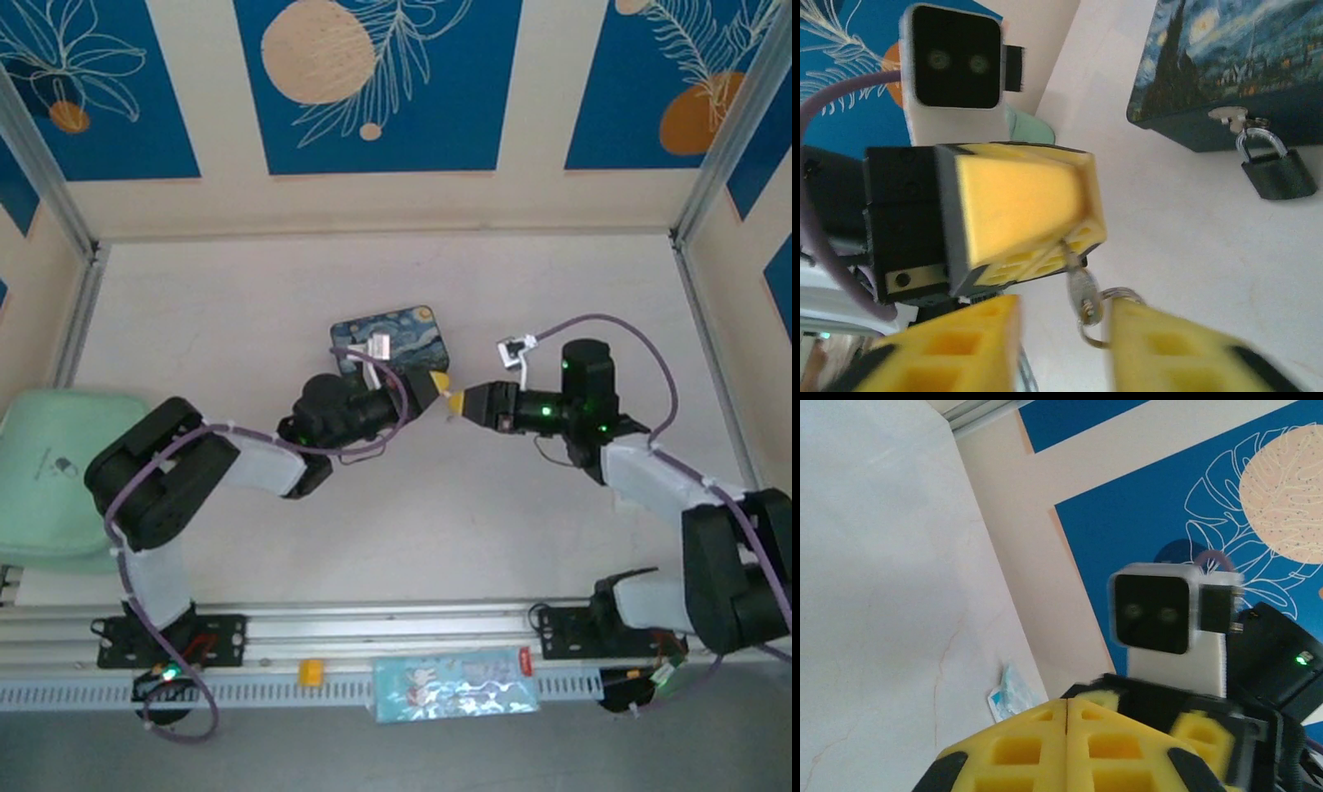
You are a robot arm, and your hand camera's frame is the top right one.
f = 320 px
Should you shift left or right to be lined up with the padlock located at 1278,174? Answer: right
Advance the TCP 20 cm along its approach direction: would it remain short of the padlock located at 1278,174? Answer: No.
